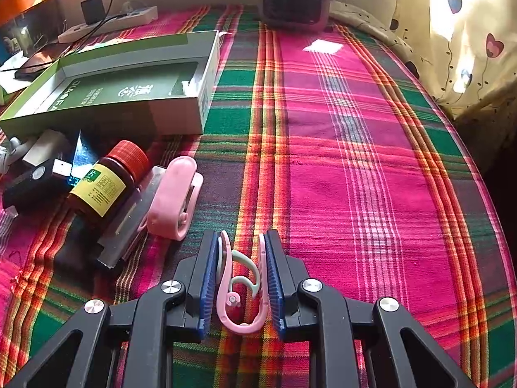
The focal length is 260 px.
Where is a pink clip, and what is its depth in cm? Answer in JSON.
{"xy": [173, 205], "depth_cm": 13.1}
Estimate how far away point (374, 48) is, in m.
0.336
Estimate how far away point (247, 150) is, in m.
0.185
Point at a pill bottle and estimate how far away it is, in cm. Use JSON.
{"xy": [98, 195], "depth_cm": 12.9}
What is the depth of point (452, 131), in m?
0.198
